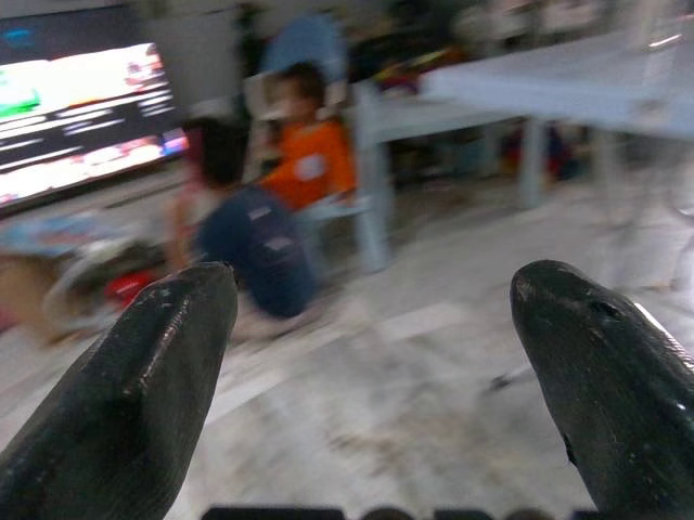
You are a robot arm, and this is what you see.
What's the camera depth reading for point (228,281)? around 96 mm
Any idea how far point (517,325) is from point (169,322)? around 74 mm
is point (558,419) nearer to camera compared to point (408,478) yes
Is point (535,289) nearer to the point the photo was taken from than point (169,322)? no
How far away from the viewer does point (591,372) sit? around 72 mm
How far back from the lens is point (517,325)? around 102 mm
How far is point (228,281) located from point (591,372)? around 71 mm
